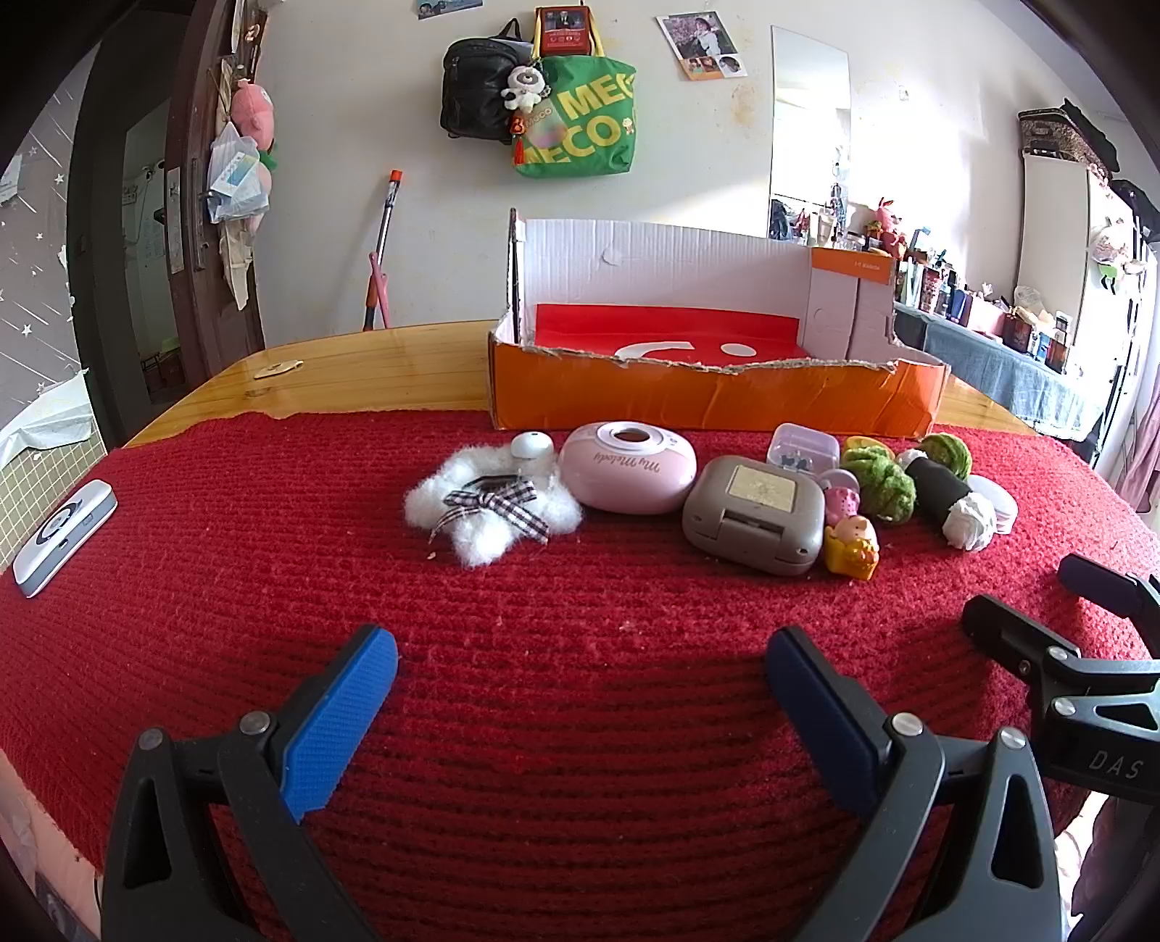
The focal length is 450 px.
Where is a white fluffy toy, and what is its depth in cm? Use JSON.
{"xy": [481, 535], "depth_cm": 14.0}
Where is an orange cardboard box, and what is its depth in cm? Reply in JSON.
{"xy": [868, 384], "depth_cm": 20.3}
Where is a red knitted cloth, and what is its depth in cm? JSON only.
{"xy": [581, 756], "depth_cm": 9.0}
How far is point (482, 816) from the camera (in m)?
0.076
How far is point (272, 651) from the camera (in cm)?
10.4
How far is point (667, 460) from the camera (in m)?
0.153
